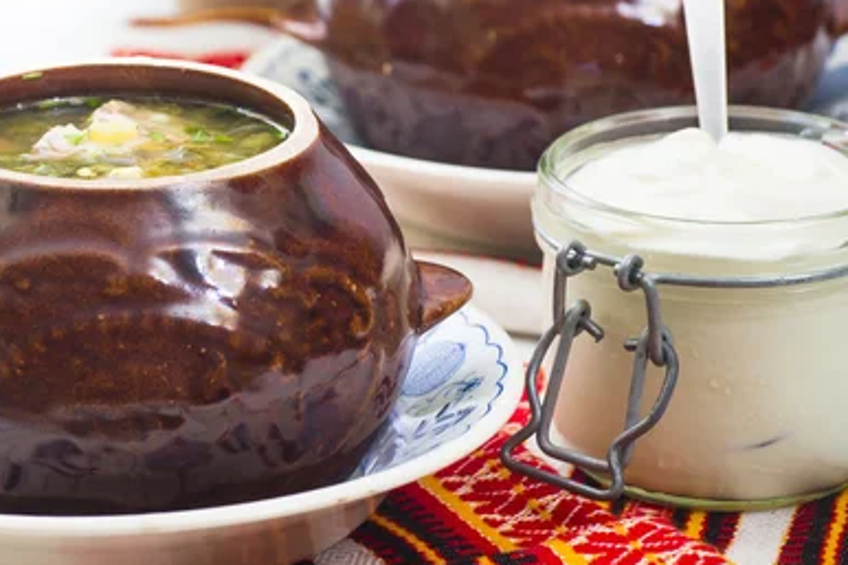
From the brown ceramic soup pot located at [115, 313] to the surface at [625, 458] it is 15.3 cm.
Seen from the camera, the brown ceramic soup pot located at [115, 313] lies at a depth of 69.7 cm.
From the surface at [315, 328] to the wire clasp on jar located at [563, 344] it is 9.4 cm.
